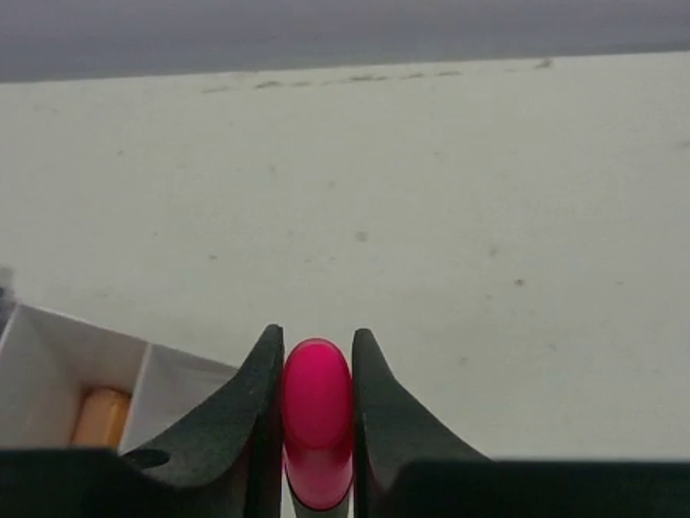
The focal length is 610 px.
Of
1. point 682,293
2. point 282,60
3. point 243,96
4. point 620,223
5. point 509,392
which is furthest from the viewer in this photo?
point 282,60

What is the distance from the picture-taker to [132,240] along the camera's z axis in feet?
1.295

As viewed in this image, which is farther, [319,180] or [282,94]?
[282,94]

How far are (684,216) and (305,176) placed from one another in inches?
10.86

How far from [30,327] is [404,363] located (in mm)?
203

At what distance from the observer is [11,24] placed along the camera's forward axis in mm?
447

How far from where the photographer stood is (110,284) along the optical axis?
14.86 inches

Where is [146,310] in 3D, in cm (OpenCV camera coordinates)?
(-12.0, 3.1, 37.0)

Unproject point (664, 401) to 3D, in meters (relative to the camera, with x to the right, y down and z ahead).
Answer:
(0.194, 0.087, 0.364)

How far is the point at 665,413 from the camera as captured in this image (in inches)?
14.16

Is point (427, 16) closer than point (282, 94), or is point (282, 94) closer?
point (282, 94)

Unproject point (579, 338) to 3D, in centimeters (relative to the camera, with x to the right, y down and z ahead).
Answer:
(14.8, 5.0, 38.1)

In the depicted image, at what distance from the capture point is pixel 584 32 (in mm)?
543

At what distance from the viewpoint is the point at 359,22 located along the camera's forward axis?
0.498m

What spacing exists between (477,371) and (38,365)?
0.237 m

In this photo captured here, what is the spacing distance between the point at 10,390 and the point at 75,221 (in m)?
0.177

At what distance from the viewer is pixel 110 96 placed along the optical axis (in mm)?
457

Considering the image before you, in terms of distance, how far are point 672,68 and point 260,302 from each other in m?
0.410

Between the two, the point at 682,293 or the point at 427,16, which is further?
the point at 427,16

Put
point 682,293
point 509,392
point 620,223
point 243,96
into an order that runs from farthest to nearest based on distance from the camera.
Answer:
point 243,96
point 620,223
point 682,293
point 509,392

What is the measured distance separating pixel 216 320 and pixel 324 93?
20.4 cm

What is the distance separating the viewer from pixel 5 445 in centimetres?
24.9

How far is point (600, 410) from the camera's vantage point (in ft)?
1.174
